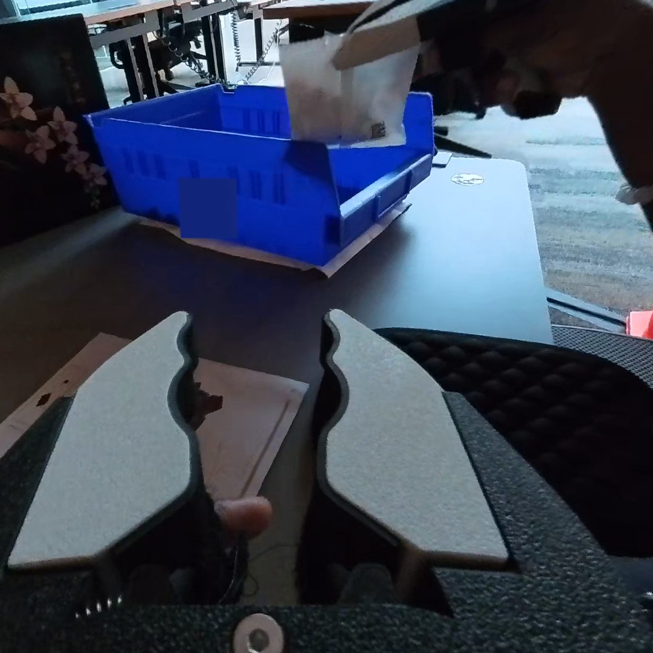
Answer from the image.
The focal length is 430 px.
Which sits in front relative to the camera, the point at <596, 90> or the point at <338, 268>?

The point at <596, 90>

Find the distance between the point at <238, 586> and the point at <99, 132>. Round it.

17 in

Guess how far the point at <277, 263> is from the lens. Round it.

16 in

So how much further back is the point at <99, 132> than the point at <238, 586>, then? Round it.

9 in

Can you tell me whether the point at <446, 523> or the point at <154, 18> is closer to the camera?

The point at <446, 523>

